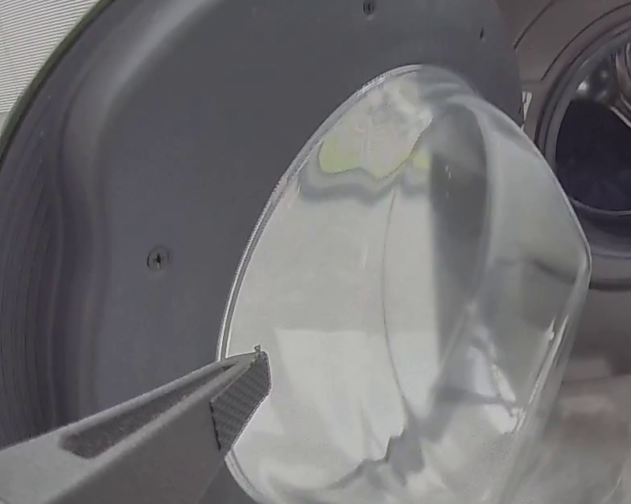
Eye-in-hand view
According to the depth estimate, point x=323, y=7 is 14.4 cm from the camera.
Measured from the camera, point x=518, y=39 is 34.1 cm away.
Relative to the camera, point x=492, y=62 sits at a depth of 26.4 cm.
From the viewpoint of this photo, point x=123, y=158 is 11.8 cm away.
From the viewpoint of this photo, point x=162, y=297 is 14.2 cm away.
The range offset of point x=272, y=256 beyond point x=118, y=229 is 5.2 cm.
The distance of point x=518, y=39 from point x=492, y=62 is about 12.5 cm.
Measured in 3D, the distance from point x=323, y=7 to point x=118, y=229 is 10.5 cm.
